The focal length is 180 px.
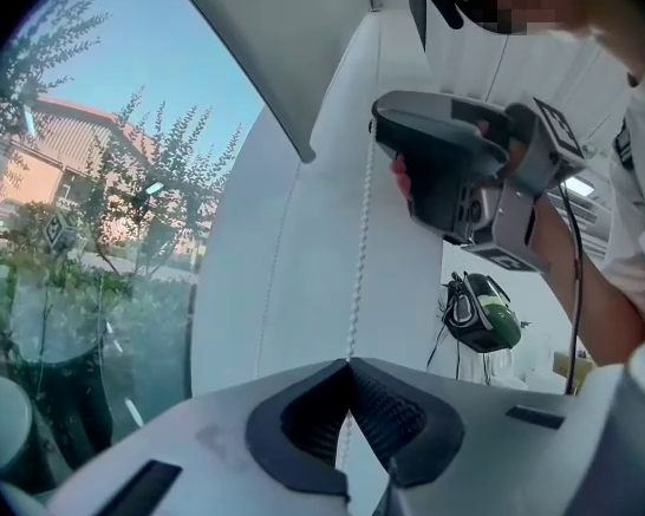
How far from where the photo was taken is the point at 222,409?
48 millimetres

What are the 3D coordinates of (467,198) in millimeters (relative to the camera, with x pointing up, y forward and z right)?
(55, 124, 124)

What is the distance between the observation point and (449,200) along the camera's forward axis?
0.434 ft

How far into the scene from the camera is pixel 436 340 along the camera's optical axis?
0.604 metres

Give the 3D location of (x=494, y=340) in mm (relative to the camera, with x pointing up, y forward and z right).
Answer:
(-336, 498, 710)

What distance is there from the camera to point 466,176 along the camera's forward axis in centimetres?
12.1

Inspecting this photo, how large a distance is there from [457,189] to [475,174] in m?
0.022

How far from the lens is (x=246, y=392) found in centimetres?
6.1

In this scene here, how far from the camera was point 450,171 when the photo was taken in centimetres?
12.6

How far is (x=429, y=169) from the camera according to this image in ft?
0.442

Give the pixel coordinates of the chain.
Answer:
(362, 243)

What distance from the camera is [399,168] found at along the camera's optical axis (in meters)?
0.144
